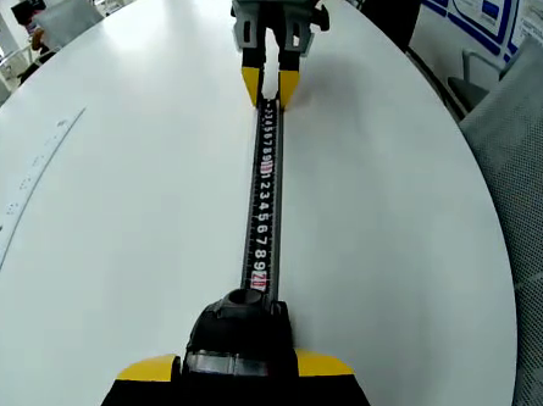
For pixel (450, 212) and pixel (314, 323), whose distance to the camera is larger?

I think pixel (450, 212).

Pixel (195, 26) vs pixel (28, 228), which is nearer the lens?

pixel (28, 228)

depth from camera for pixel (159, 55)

Depth: 40.9 centimeters.

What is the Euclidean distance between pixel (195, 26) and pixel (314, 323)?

Approximately 65.0 centimeters.

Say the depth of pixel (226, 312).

9.7 centimeters or so.

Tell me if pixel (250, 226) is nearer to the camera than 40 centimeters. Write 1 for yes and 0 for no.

1

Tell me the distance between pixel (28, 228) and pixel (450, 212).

Looks like 45.7 centimeters.

